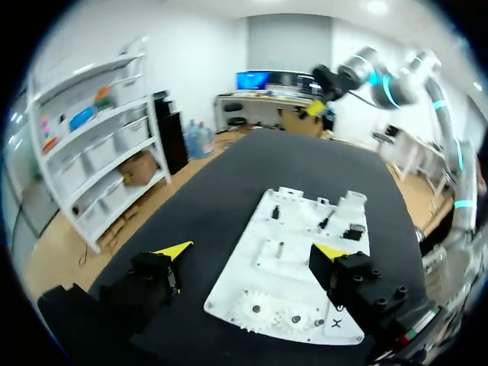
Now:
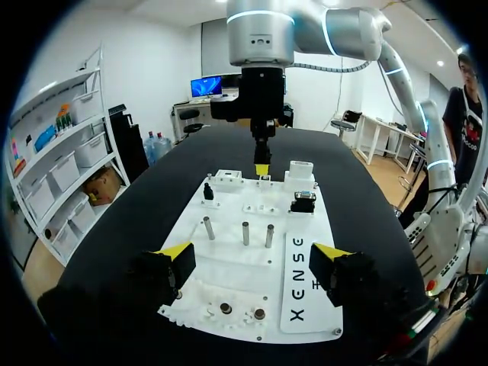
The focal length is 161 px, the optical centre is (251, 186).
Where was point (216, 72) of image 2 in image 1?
[262, 66]
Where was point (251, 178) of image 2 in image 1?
[309, 197]
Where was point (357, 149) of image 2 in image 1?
[393, 163]
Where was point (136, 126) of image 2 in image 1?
[178, 113]
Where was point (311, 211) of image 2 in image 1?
[358, 239]
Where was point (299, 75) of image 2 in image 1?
hidden
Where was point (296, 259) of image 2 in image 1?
hidden
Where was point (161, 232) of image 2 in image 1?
[226, 244]
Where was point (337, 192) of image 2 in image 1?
[378, 222]
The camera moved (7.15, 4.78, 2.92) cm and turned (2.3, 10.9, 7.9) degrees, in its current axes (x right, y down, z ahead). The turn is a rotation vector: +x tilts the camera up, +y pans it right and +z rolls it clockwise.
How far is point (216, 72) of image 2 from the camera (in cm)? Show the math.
In image 1: (262, 66)
Lens distortion: too large to triangulate
Depth by eye ≈ 253.7 cm
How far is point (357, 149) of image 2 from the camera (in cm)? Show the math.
In image 1: (393, 163)
Lens distortion: too large to triangulate
Depth by eye ≈ 225.1 cm
